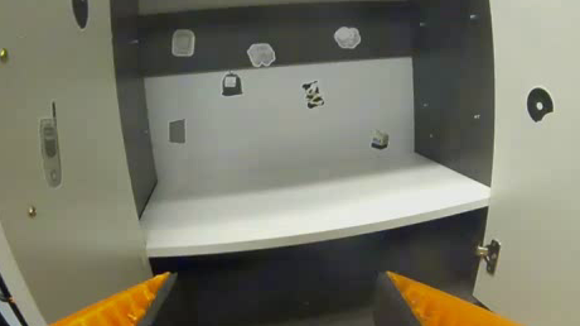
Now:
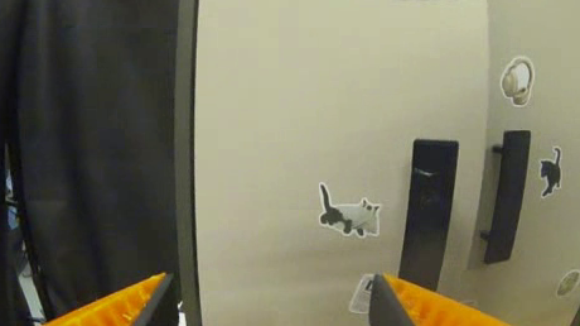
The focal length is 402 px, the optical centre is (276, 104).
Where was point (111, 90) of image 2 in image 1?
hidden
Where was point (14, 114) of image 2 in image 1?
out of view
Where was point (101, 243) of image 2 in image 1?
hidden
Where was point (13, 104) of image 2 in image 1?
out of view
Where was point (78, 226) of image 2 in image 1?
hidden
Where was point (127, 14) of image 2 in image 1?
out of view
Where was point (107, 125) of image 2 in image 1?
hidden
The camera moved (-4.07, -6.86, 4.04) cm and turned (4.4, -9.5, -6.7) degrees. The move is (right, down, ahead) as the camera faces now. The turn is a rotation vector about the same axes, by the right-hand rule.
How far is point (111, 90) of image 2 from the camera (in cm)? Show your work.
Match in image 1: hidden, so can't triangulate
Depth ≈ 71.6 cm
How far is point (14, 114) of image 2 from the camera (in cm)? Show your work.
Match in image 1: out of view, so can't triangulate
Depth ≈ 65.3 cm
